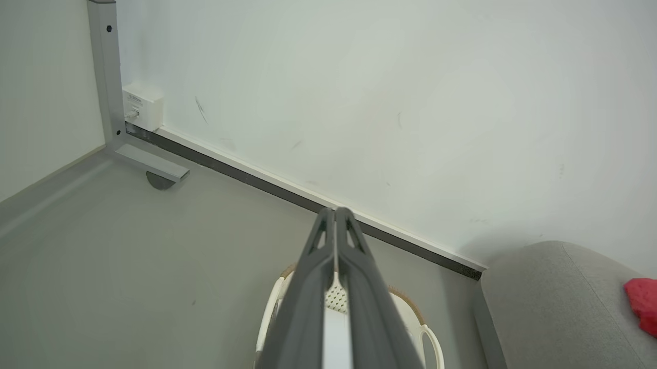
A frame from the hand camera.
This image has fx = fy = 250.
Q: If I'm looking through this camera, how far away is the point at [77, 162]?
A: It's 49.6 cm away.
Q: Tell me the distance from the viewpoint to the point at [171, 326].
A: 42.8 cm.
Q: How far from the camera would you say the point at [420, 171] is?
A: Looks like 65.2 cm.
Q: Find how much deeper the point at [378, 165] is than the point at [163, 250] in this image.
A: 14.2 cm farther.
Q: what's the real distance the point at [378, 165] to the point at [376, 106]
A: I get 15.5 cm.
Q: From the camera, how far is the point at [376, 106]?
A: That's 57.2 cm.
